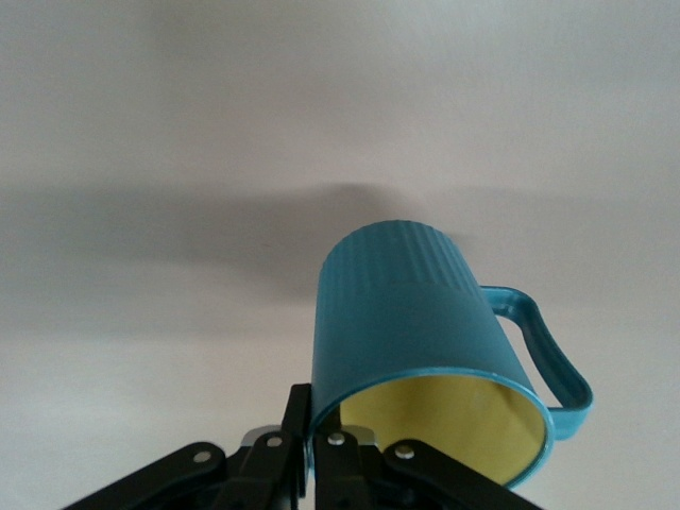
Measured from the camera, point (148, 448) is 0.40 m away.
The camera's distance to point (99, 45) comes out to 0.21 m.
The segment joining point (40, 184) and point (99, 45) has a length of 0.10 m.
The camera depth at point (483, 169) is 0.25 m.
Point (40, 184) is at a depth of 0.25 m.
